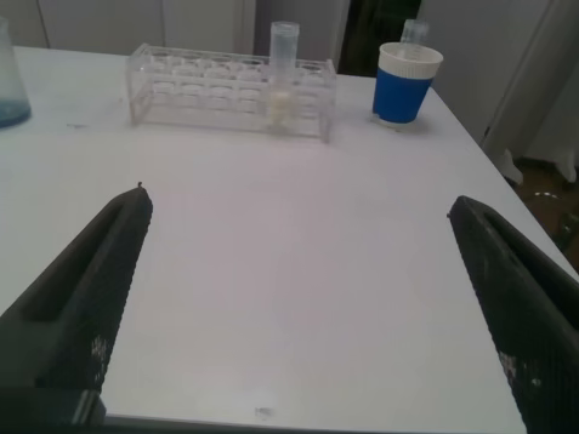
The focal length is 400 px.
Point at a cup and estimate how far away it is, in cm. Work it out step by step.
Location: (409, 67)
Edges: (402, 122), (412, 46)
Apparent span = sqrt((412 - 402)^2 + (122 - 46)^2) = 77 px
True span ≈ 9.3 cm
Distance = focal length * true span / apparent span = 400 * 9.3 / 77 = 48.3 cm
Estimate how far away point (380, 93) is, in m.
0.500
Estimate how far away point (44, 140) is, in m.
0.430
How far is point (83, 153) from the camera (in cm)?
41.7
